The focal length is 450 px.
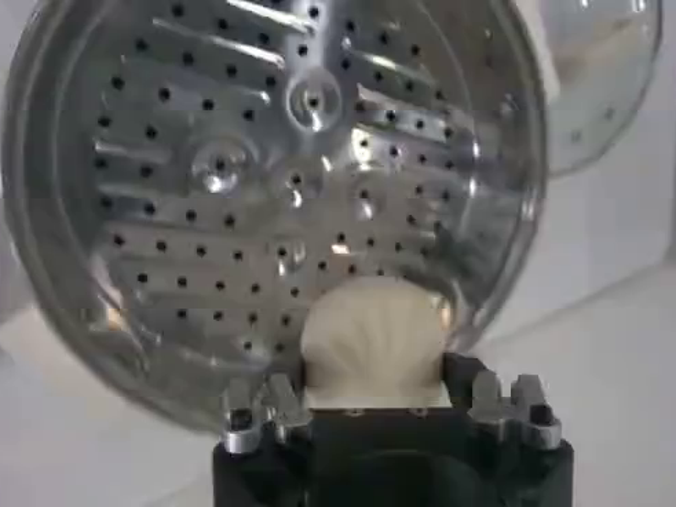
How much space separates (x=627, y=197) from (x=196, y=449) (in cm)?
67.5

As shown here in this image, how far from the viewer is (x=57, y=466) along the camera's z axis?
18.40 inches

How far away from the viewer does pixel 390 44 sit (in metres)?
0.303

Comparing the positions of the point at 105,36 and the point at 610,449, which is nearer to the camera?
the point at 105,36

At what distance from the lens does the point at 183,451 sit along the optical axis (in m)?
0.514

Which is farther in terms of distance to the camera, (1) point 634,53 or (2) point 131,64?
(1) point 634,53

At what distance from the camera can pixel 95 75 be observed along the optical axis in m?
0.254

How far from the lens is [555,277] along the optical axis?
64.5cm

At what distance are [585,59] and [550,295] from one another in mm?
312

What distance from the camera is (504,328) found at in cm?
60.6

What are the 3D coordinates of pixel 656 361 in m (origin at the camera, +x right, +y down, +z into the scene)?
(0.355, 0.120, 0.481)

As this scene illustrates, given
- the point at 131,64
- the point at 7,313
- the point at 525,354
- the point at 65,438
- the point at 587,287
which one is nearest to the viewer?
the point at 131,64

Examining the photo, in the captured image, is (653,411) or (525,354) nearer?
(653,411)

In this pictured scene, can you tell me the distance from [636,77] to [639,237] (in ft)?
0.803

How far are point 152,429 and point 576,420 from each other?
451 mm

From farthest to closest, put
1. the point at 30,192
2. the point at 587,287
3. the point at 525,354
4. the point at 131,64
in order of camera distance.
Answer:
the point at 587,287 > the point at 525,354 > the point at 131,64 > the point at 30,192

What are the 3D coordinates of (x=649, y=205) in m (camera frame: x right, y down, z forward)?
(0.476, -0.073, 0.665)

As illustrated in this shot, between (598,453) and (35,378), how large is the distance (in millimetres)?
542

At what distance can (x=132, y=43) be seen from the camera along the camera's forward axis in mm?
258

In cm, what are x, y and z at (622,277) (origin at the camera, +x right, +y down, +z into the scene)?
(40.6, 3.4, 62.1)

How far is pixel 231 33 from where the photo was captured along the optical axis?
276 mm

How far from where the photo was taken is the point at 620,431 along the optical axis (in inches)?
16.68

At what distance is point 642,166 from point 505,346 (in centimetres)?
33.8
